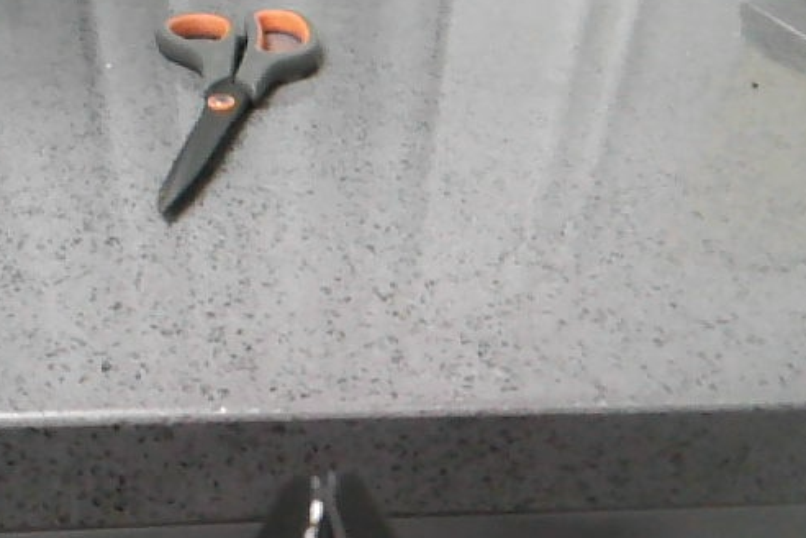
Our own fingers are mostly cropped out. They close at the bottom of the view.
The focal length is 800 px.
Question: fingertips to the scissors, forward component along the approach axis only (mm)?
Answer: 268 mm.

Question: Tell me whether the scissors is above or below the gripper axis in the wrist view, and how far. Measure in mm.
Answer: 47 mm up.

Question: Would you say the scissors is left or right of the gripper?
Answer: Left.

